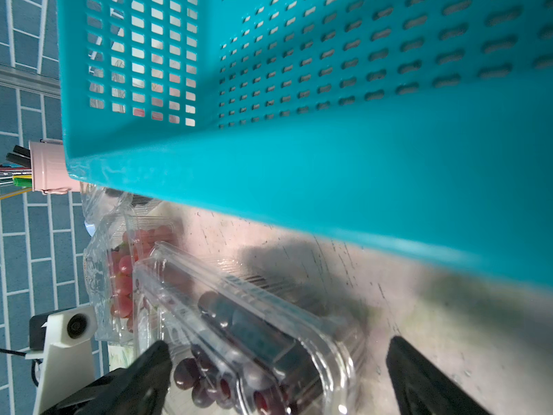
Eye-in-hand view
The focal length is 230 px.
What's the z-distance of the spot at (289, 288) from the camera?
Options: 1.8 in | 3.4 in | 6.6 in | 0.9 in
6.6 in
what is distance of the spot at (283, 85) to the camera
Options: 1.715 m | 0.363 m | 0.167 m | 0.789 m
0.167 m
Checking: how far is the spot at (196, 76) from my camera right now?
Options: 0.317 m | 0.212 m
0.212 m
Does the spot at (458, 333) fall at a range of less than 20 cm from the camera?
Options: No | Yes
Yes
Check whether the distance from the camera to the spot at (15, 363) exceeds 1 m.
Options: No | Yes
No
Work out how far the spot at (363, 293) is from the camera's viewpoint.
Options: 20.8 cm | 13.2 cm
13.2 cm
